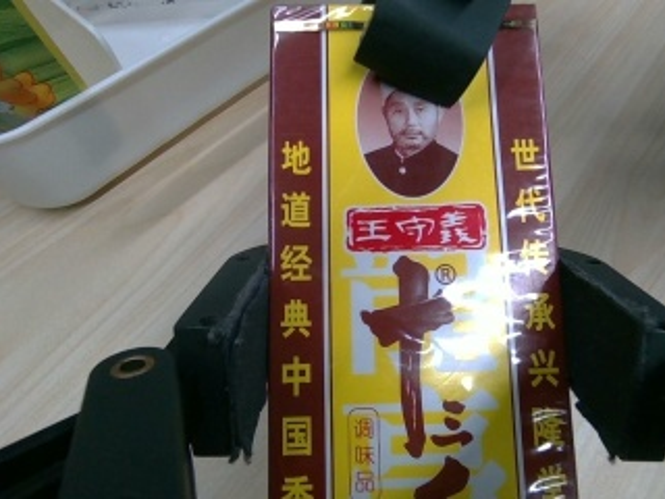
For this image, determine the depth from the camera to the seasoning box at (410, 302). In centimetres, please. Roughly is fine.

Its depth is about 8 centimetres.

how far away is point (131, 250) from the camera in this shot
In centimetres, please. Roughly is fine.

Somewhere near 19 centimetres.

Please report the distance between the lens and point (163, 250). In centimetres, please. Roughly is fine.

Somewhere near 19 centimetres.

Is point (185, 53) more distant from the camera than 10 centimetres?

Yes.

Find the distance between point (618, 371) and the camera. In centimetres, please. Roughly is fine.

It's about 7 centimetres away.

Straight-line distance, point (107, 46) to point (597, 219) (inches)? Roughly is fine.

About 8 inches, straight-line.

